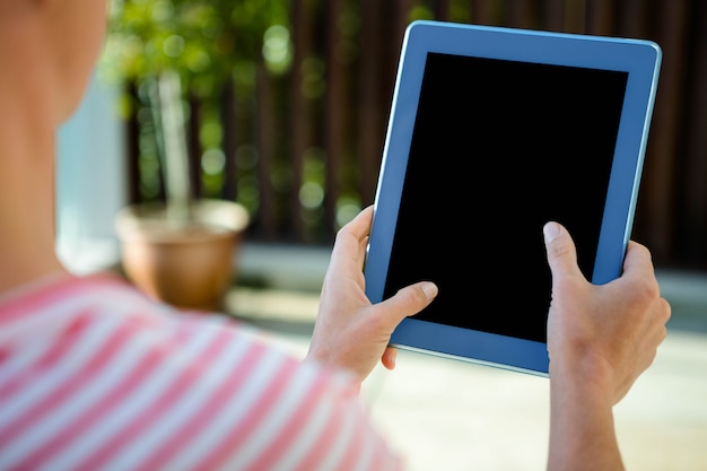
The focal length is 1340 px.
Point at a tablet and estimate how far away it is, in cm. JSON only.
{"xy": [504, 180], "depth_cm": 96.5}
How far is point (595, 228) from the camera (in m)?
0.93
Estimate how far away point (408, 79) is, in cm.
98.2
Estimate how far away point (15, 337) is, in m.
0.65
